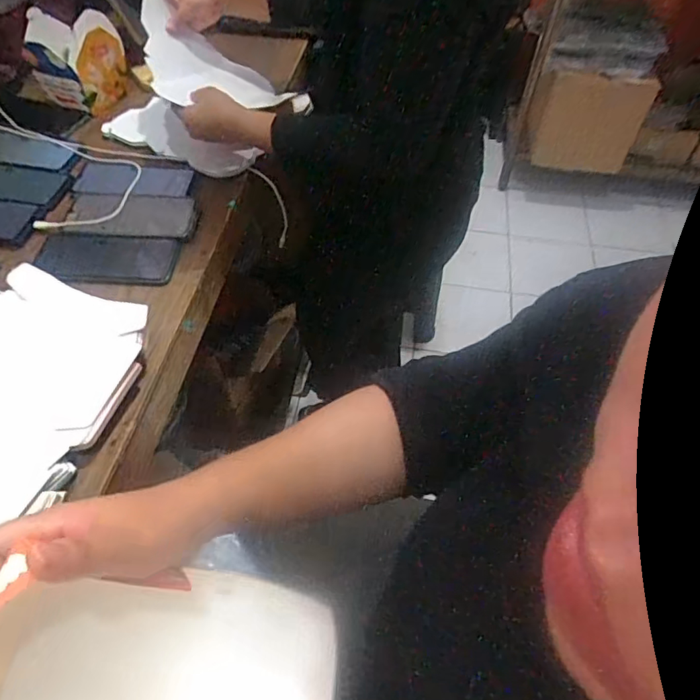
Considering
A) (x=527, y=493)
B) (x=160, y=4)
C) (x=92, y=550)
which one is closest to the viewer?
(x=92, y=550)

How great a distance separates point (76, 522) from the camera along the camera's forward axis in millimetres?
283

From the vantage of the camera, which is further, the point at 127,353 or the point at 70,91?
the point at 70,91

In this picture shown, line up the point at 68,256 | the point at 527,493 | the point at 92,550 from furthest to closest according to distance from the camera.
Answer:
the point at 68,256, the point at 527,493, the point at 92,550

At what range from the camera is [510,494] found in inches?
13.86

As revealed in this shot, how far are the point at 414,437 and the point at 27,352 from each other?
15.38 inches

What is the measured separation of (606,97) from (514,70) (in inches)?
9.66

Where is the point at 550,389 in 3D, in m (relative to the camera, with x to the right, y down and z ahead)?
(0.129, 0.026, 0.339)

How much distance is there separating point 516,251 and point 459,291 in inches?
11.26

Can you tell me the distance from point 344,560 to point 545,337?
7.82 inches

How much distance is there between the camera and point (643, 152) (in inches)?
57.96

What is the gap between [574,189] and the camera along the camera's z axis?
1.593m

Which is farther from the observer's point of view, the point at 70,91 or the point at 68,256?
the point at 70,91

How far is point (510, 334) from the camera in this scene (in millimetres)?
351

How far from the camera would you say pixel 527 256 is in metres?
1.686

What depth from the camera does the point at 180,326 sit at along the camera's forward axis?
590mm

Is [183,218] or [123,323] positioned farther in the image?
[183,218]

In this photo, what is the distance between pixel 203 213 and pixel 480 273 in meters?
1.218

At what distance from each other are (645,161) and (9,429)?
5.369ft

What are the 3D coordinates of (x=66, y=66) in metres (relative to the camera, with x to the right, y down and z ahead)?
(-0.415, -0.415, 0.772)

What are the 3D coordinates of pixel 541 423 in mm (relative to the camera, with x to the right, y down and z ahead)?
(126, 48, 347)

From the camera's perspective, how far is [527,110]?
1487 mm

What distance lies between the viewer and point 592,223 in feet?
5.254
